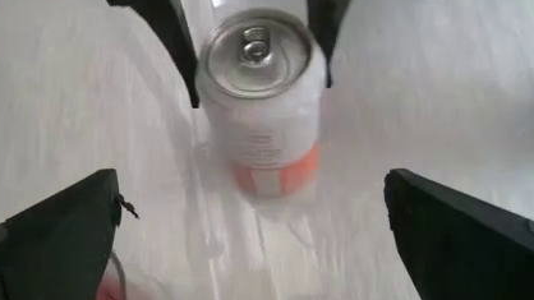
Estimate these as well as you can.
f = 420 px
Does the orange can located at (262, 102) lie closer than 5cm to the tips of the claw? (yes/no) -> no
